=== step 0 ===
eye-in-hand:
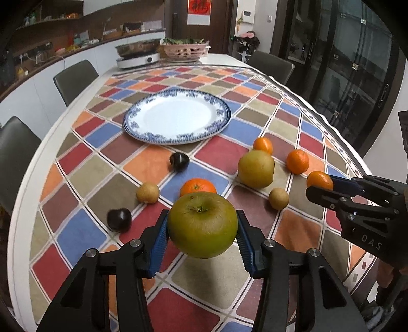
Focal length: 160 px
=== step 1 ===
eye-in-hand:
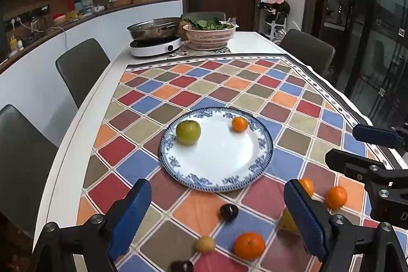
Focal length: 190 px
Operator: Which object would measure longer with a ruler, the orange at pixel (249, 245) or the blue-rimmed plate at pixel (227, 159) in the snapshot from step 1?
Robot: The blue-rimmed plate
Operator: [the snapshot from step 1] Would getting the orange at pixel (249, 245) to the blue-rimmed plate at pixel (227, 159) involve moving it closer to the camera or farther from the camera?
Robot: Farther
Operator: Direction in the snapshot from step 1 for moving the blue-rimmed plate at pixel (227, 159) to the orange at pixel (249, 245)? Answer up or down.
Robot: Down
